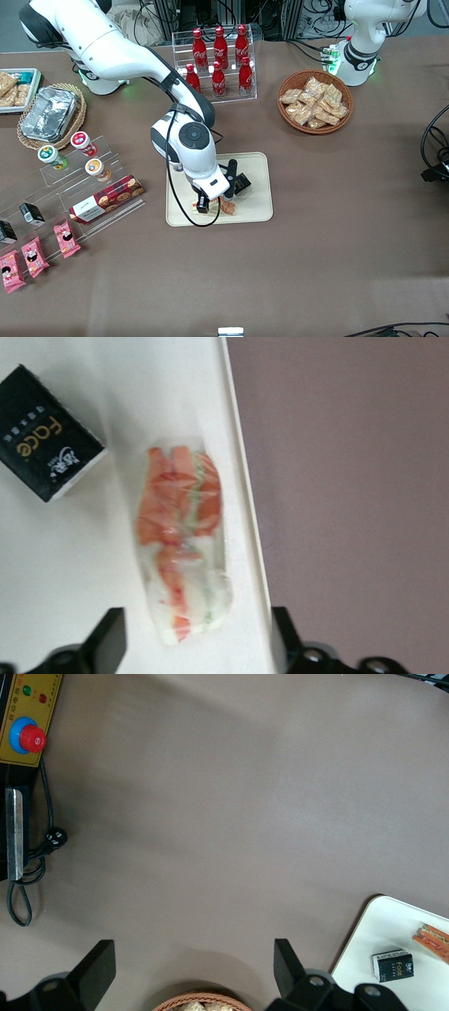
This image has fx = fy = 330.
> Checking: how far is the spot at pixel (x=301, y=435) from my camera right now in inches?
The camera is 10.5 inches from the spot at pixel (x=301, y=435).
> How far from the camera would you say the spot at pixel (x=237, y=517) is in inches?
The depth is 10.5 inches.
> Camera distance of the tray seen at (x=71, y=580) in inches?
Roughly 9.9 inches.
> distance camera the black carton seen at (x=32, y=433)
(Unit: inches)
I'd estimate 8.2 inches.
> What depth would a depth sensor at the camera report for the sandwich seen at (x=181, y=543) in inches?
Maybe 9.0 inches.
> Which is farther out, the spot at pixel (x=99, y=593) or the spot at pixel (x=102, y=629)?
Probably the spot at pixel (x=99, y=593).
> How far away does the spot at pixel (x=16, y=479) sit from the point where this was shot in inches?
About 9.3 inches from the camera.
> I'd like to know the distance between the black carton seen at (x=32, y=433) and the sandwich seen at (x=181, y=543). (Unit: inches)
They're about 4.7 inches apart.
